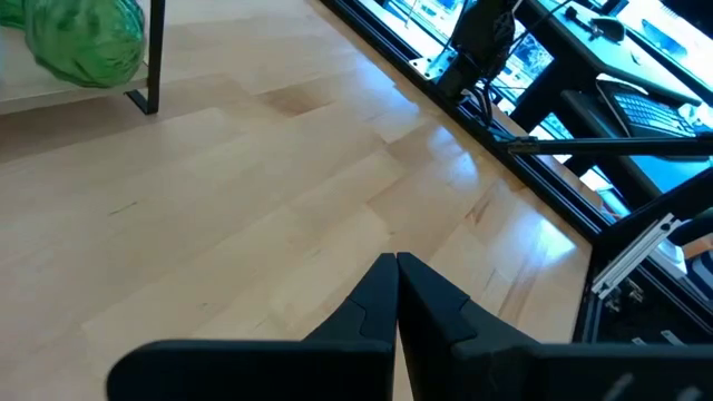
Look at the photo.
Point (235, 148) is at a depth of 37.0 cm.
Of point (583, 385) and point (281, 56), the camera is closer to point (583, 385).
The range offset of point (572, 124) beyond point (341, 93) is 31.9 cm.
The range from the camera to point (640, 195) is 76.3 cm.
